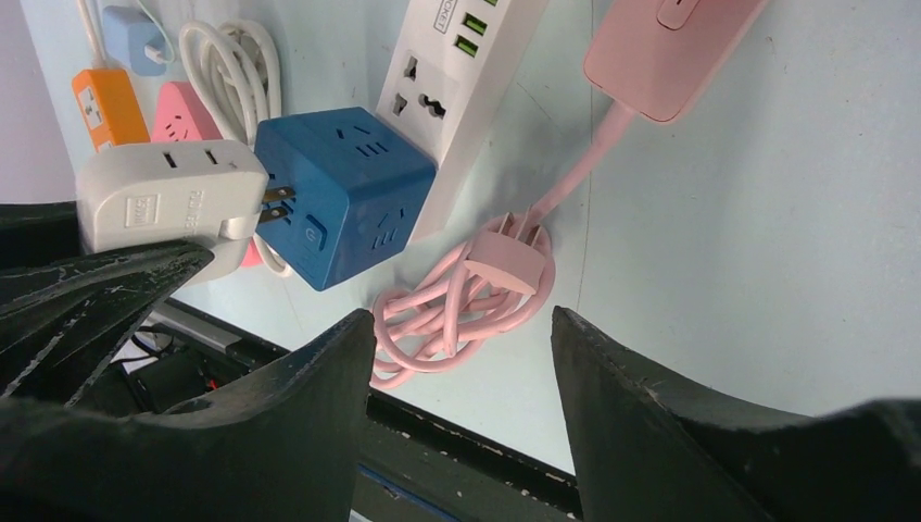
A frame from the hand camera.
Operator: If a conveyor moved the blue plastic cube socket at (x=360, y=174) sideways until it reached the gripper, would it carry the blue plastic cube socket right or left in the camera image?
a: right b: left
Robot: a: right
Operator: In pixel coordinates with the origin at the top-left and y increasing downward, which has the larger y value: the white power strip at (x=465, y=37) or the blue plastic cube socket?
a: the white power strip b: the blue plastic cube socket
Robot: b: the blue plastic cube socket
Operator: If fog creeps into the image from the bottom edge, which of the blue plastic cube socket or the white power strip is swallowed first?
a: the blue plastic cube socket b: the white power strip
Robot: a: the blue plastic cube socket
